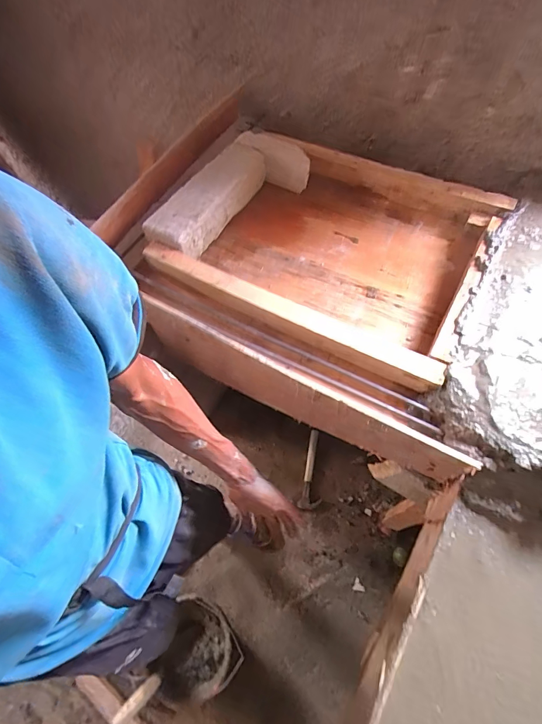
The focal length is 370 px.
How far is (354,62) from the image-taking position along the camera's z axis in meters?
0.778

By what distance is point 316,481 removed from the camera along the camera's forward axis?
4.529 feet

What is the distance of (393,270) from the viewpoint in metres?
0.691

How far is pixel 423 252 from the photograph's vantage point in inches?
27.80

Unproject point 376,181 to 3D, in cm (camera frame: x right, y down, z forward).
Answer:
(22.6, -38.4, 78.1)

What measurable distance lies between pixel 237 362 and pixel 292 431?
866 millimetres

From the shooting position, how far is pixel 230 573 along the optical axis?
50.14 inches

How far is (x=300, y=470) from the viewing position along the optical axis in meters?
1.391

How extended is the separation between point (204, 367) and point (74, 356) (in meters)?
0.469

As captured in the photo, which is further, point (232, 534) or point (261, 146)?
point (232, 534)

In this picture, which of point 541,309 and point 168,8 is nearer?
point 541,309

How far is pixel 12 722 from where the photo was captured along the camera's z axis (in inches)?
44.25

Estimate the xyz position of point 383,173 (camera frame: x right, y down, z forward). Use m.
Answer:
(0.234, -0.393, 0.763)

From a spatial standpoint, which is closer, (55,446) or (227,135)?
(55,446)

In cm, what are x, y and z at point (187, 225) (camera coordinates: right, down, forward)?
(-15.0, -24.8, 66.3)

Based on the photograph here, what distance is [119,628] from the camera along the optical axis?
1.981 feet

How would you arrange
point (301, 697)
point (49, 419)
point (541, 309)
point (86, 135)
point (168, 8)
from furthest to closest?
point (86, 135)
point (301, 697)
point (168, 8)
point (541, 309)
point (49, 419)

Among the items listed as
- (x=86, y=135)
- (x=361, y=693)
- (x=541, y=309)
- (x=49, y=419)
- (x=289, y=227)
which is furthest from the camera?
(x=86, y=135)

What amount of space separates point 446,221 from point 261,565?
3.911 ft

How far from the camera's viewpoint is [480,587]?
473 mm

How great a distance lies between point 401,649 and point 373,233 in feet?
2.230

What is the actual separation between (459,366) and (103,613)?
587 millimetres

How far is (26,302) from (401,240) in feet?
2.284
